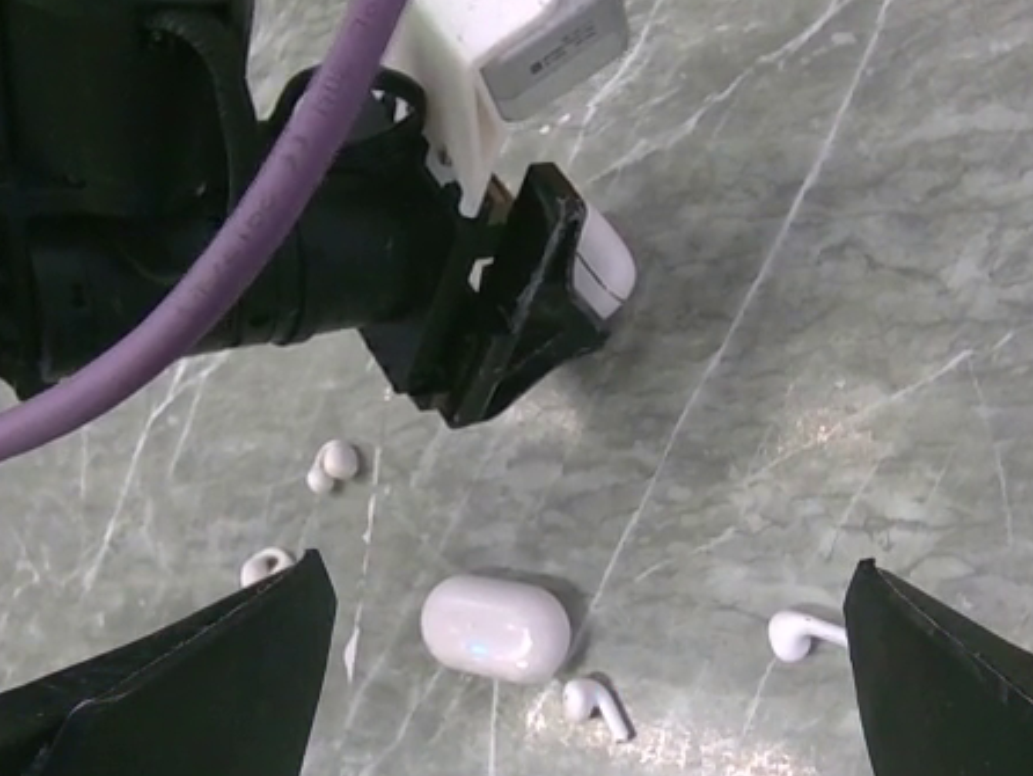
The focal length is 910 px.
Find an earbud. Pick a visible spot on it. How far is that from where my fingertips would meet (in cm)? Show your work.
Where the fingertips would meet: at (583, 585), depth ~ 14.9 cm
Earbud: at (587, 696), depth ~ 35.7 cm
Ahead = object depth - fingertip depth = 35.7 - 14.9 = 20.8 cm
Right of the fingertips ~ -0.6 cm
Down from the fingertips ~ 6.9 cm
Total distance = sqrt(ahead**2 + right**2 + down**2) = sqrt(20.8**2 + (-0.6)**2 + 6.9**2) = 21.9 cm
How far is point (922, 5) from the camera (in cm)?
33.8
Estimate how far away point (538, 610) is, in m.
0.36
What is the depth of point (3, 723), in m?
0.08
